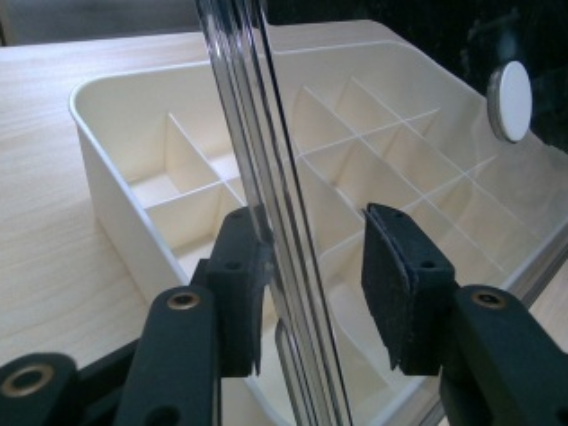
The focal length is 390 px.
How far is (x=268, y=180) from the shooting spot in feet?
0.261

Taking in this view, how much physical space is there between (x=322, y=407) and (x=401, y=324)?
1.37 inches

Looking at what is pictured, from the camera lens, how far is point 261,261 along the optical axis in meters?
0.084

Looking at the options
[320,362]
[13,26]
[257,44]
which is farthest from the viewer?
[13,26]

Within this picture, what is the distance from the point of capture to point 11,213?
0.217m

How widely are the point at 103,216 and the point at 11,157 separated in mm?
84

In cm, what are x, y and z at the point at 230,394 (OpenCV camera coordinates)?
(-1.8, 6.2, 13.2)

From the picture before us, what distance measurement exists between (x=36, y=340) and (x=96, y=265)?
4.7 cm

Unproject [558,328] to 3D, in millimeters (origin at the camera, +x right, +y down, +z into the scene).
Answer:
(200, 84, 287)

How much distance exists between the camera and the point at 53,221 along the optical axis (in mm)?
221

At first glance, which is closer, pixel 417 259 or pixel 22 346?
pixel 417 259

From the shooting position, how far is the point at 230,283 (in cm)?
7.4

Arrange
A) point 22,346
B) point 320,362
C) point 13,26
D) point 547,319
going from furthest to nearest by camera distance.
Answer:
point 13,26 → point 547,319 → point 22,346 → point 320,362

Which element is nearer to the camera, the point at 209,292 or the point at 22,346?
the point at 209,292

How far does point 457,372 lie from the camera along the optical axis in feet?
0.223

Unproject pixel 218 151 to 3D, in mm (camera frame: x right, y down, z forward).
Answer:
(-48, -45, 284)

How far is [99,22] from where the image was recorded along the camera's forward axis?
1531 mm

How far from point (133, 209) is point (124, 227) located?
0.030m

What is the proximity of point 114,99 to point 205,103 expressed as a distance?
0.199ft

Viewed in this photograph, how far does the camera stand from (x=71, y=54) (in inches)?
12.73

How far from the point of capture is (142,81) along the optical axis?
211 millimetres

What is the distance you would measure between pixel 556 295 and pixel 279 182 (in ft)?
1.061
